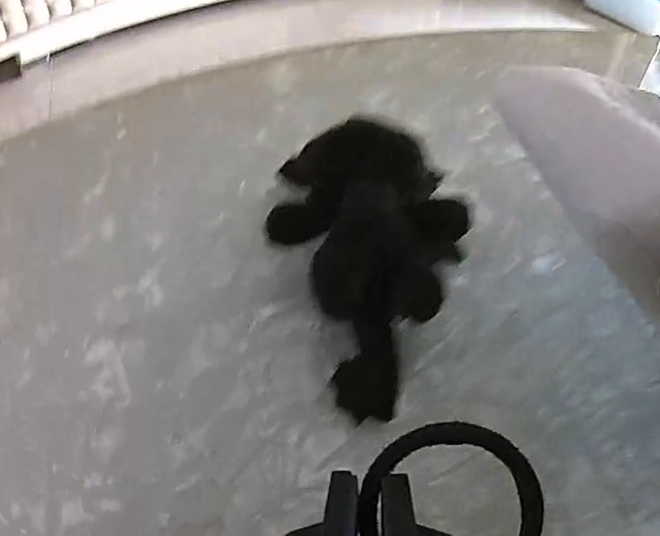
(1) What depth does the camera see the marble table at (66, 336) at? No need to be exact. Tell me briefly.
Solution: 10 in or so.
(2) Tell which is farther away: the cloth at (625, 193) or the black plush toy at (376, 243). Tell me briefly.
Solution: The black plush toy is more distant.
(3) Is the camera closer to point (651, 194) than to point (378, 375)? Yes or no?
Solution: yes
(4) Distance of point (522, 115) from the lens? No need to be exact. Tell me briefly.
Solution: 6 in from the camera.
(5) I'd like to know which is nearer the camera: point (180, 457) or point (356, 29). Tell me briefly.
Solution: The nearer one is point (180, 457).
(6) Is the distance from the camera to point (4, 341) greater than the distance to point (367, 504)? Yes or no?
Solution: yes
